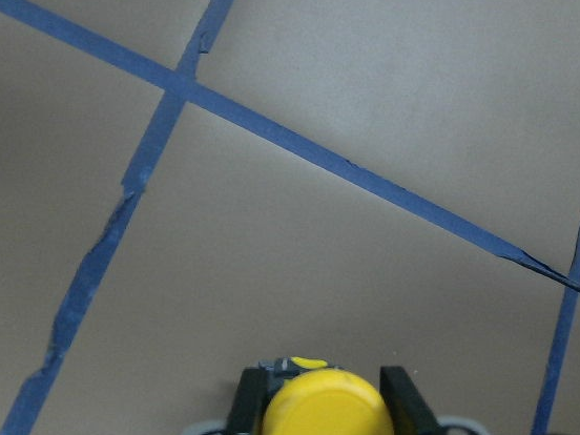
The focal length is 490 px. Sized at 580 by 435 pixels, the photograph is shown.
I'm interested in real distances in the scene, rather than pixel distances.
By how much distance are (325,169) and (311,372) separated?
0.119 meters

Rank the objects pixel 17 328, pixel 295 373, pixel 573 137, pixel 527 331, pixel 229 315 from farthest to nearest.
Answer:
pixel 573 137 → pixel 527 331 → pixel 229 315 → pixel 17 328 → pixel 295 373

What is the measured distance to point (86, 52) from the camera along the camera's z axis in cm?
20.8

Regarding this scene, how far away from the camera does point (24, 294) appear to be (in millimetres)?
191

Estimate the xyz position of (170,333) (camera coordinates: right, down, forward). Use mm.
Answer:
(-51, 49, 207)

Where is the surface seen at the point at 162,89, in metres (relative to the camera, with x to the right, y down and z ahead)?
(-0.057, -0.057, 0.218)

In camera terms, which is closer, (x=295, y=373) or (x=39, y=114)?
(x=295, y=373)

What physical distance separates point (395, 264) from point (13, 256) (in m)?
0.171

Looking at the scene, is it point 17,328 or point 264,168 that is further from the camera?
point 264,168

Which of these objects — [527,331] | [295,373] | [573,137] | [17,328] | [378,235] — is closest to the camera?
[295,373]

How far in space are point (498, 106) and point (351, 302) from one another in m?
0.143

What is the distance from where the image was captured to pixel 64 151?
20.2cm

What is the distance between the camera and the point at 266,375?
0.153 meters

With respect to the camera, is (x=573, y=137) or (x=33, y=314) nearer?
(x=33, y=314)

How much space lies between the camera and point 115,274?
0.203m

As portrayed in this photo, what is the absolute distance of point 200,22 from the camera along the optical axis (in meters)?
0.226

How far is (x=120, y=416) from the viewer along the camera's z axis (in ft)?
0.647

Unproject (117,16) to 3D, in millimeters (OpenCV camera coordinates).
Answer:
(-76, -88, 215)

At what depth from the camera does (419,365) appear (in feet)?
0.799

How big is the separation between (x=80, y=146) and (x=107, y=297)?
64 millimetres

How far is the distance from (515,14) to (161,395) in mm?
285

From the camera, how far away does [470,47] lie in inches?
10.92

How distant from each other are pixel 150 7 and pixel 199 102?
0.047 metres
